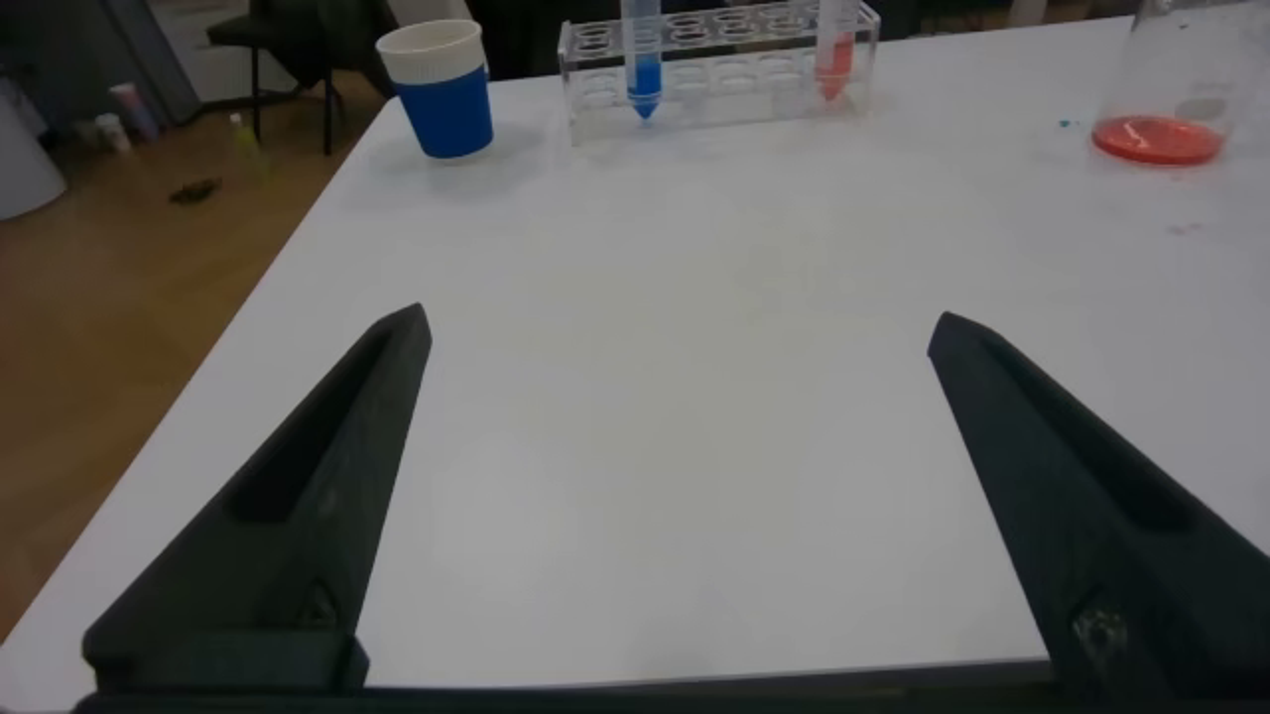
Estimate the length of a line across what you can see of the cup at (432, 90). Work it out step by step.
Physical span ≈ 6.3 cm
Edges: (399, 95), (486, 84)
Span in pixels = √((486 − 399)² + (95 − 84)²) = 88 px
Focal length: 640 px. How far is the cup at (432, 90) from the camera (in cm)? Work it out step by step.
Distance from the camera = focal length × physical span ÷ span in pixels = 640 × 6.3 ÷ 88 = 45.8 cm
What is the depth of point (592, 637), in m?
0.225
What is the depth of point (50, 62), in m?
2.444
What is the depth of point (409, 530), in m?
0.265
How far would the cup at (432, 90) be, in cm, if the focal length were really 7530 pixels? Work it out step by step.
Distance from the camera = focal length × physical span ÷ span in pixels = 7530 × 6.3 ÷ 88 = 539.1 cm
